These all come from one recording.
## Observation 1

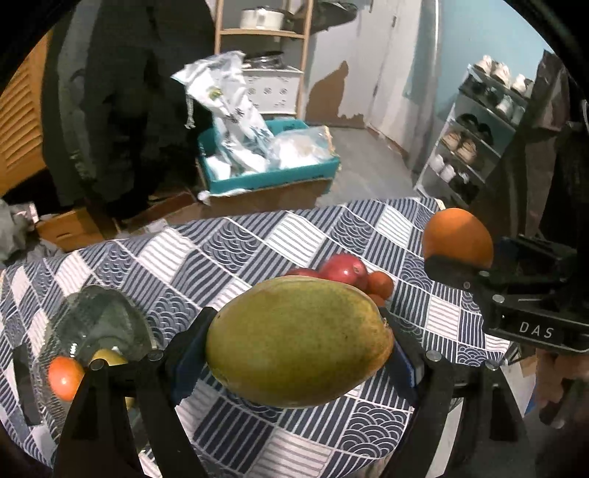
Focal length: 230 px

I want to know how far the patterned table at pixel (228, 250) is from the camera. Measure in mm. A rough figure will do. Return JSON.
{"result_mm": 325}
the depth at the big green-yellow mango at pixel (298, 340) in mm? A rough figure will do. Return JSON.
{"result_mm": 73}
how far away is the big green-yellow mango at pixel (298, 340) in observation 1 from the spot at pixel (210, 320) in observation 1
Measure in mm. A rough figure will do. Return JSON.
{"result_mm": 46}
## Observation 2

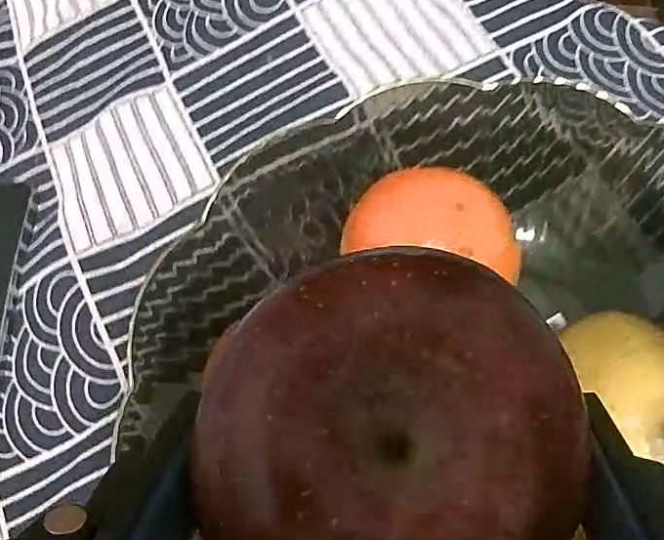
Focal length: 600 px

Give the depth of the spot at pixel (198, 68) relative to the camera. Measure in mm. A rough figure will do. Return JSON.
{"result_mm": 278}
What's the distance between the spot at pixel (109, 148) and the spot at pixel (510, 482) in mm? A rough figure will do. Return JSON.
{"result_mm": 246}
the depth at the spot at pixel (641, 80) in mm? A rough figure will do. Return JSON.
{"result_mm": 247}
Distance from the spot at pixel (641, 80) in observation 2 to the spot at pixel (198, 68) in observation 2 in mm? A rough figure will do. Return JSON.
{"result_mm": 216}
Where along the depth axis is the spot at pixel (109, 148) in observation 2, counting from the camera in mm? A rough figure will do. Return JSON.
{"result_mm": 267}
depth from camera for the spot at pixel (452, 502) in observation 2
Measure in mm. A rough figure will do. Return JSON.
{"result_mm": 76}
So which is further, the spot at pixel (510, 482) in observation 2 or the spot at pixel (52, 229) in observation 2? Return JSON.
{"result": "spot at pixel (52, 229) in observation 2"}
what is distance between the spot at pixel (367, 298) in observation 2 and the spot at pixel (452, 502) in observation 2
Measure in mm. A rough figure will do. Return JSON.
{"result_mm": 32}
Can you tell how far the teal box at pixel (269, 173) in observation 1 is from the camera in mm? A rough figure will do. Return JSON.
{"result_mm": 495}
